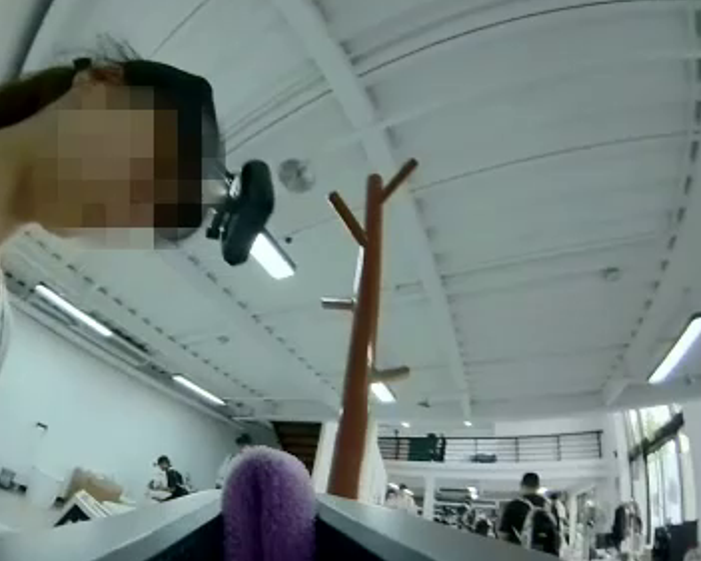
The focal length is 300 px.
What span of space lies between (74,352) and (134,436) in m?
1.70

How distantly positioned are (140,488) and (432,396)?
476.3 centimetres

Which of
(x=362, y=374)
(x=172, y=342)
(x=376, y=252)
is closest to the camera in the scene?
(x=362, y=374)

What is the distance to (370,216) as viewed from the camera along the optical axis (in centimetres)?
48.7

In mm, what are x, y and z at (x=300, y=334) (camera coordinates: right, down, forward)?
(-528, 574, 3191)

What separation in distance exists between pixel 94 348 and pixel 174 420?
1.89 metres

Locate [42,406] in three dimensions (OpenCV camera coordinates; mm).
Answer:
(-4273, 1597, 2575)

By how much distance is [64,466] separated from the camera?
2.48 m

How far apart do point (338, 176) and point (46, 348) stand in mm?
4679

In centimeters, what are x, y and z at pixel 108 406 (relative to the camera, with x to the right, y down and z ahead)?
(-371.4, 185.0, 341.0)

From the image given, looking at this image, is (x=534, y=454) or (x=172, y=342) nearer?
(x=172, y=342)

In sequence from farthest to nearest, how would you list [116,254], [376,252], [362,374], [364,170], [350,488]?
[116,254], [364,170], [376,252], [362,374], [350,488]

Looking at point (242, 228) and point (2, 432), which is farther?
point (2, 432)

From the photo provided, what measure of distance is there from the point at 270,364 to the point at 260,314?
1102mm

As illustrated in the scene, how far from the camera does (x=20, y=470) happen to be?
1.94m

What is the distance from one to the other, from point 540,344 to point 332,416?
319.3cm

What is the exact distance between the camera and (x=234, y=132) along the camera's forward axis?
1595 millimetres

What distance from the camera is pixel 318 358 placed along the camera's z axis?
11.595ft

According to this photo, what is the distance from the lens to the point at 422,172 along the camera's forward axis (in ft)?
5.67

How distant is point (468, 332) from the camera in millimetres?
2768

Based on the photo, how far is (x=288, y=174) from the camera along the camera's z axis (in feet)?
4.81

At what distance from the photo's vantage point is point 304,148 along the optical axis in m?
1.67
